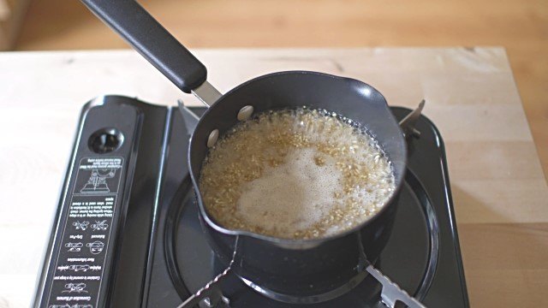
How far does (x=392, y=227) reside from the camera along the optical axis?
0.62m

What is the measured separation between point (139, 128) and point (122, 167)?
0.07 metres

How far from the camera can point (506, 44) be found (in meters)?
1.02

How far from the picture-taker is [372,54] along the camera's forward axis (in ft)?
2.95

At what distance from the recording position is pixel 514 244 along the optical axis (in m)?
0.71

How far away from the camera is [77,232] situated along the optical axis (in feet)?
2.17

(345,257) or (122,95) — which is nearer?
(345,257)

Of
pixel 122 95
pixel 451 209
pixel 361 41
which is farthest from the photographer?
pixel 361 41

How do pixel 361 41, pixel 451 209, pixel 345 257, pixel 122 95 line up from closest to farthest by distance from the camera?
1. pixel 345 257
2. pixel 451 209
3. pixel 122 95
4. pixel 361 41

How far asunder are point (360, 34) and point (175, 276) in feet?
1.90

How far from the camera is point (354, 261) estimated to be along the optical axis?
567 millimetres

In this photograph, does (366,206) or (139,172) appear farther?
(139,172)

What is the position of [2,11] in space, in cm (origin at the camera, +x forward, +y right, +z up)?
(97, -44, 23)

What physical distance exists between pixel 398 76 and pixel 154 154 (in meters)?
0.38

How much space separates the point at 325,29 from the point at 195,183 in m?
0.58

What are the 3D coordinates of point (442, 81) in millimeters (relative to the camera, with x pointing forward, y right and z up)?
(868, 248, 106)

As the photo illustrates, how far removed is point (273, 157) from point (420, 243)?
0.19 metres

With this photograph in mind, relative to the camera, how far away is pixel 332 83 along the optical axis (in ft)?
2.09

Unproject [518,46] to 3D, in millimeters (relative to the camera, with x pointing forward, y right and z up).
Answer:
(1016, 421, 185)

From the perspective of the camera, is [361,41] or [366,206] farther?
[361,41]

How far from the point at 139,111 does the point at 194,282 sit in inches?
9.9

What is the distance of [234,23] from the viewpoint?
1.05m

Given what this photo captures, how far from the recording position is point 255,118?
68 cm
